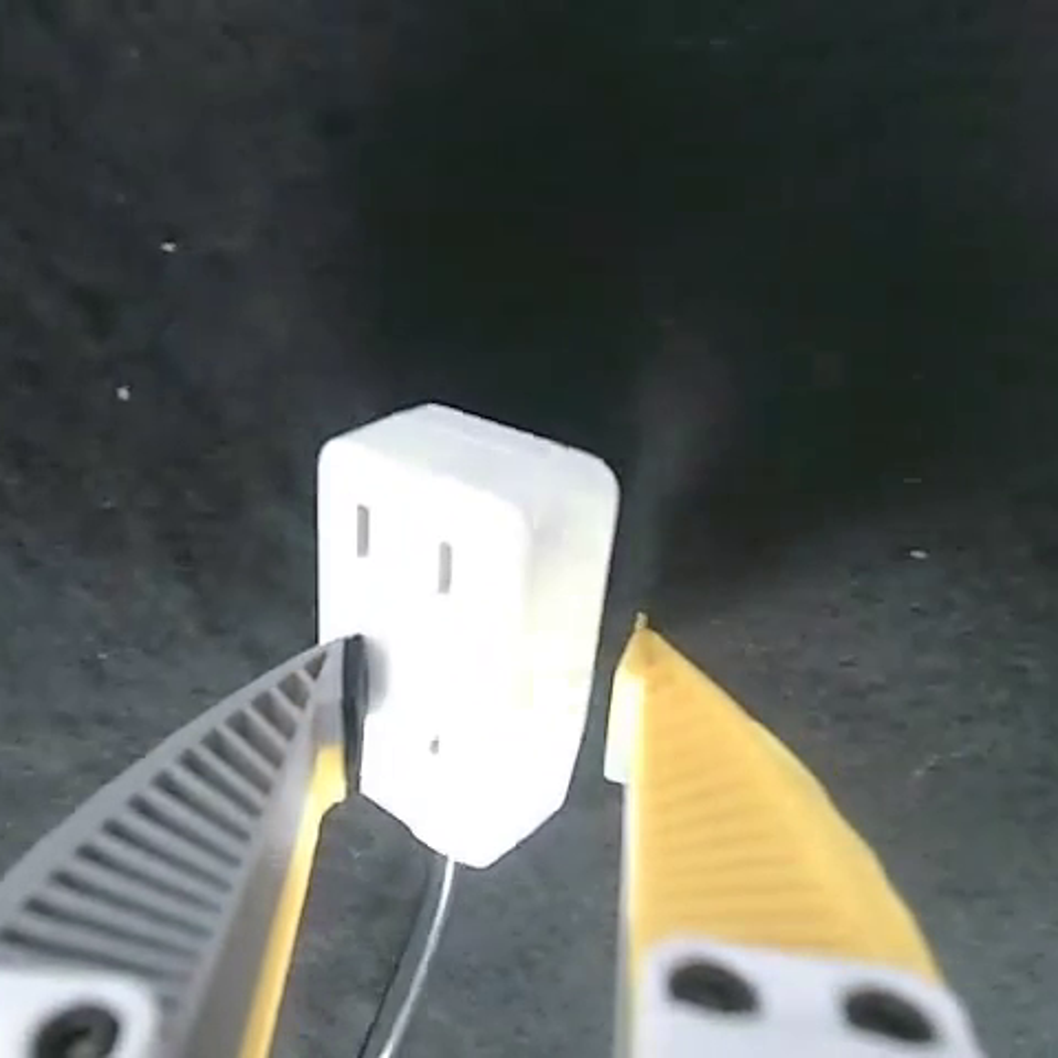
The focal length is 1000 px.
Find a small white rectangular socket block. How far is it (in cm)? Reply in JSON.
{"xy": [463, 523], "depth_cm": 10.2}
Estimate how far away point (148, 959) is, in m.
0.079
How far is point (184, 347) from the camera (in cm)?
13.1
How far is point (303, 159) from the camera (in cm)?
11.7
